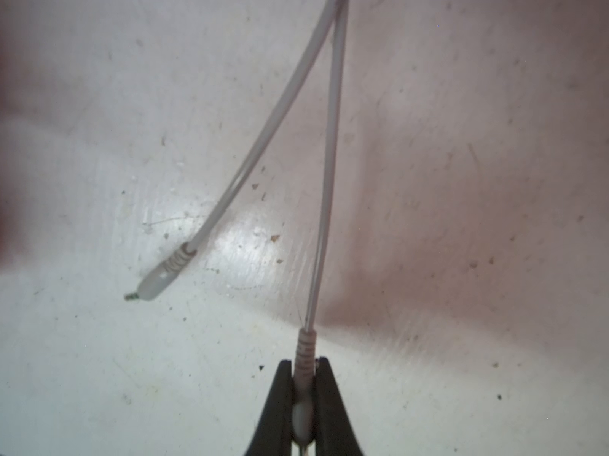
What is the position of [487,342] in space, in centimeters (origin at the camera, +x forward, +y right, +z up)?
(10.4, 7.4, -4.3)

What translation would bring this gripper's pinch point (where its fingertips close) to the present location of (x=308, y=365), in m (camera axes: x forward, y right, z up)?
(-0.008, 0.002, 0.007)

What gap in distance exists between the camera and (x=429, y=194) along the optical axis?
0.09 metres

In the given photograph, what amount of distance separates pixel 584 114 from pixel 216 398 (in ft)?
0.60

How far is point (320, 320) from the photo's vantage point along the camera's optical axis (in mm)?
111

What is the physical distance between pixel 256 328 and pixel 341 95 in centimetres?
9.6

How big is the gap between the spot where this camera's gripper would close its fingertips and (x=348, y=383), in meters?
0.04

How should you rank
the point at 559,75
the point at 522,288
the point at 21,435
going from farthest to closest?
the point at 21,435
the point at 522,288
the point at 559,75

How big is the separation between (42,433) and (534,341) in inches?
11.02

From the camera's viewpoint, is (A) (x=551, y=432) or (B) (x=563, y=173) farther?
(A) (x=551, y=432)

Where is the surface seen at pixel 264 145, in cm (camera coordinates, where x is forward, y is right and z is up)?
(9.2, -1.5, 2.8)

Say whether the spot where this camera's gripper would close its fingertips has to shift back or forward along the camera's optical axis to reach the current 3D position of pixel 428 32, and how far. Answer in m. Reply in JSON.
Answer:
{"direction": "back", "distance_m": 0.019}

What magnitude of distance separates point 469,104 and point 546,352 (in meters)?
0.10

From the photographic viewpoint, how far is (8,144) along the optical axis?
0.10 meters

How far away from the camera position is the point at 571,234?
8.8 cm

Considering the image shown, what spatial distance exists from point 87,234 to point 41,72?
6.0cm

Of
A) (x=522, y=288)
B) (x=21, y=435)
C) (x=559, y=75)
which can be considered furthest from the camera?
(x=21, y=435)

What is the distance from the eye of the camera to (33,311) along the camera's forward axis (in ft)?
0.43

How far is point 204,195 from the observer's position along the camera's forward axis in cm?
10.1

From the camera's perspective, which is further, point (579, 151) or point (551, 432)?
point (551, 432)

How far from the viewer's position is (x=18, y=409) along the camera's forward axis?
0.16 metres

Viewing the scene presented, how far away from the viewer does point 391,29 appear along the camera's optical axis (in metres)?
0.08

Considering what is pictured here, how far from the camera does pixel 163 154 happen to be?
98mm

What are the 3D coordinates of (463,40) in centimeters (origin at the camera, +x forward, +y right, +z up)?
(7.6, 4.7, 5.2)

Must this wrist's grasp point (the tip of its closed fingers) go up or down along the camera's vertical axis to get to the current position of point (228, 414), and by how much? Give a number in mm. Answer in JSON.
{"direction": "down", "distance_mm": 43}

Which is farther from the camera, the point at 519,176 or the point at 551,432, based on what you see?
the point at 551,432

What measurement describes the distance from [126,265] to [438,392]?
5.88 inches
